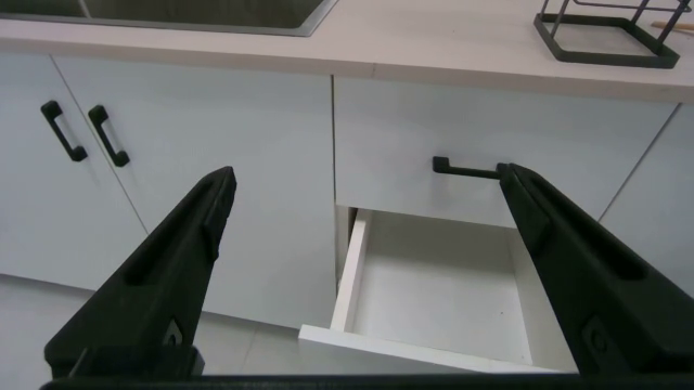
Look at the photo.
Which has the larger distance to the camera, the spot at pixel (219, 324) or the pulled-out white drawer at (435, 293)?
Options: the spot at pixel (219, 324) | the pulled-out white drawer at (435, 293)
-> the spot at pixel (219, 324)
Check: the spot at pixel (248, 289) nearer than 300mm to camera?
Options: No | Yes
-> No
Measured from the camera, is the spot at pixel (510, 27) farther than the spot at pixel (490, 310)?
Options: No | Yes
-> No
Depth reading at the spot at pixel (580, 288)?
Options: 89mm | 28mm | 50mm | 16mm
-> 89mm
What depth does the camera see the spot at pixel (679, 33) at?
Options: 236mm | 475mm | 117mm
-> 475mm
